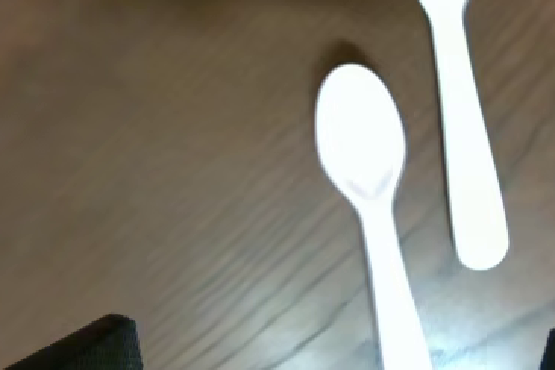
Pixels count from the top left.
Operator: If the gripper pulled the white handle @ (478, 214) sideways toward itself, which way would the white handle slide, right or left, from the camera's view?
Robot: left
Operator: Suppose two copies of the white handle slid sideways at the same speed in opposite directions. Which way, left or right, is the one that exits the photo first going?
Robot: right
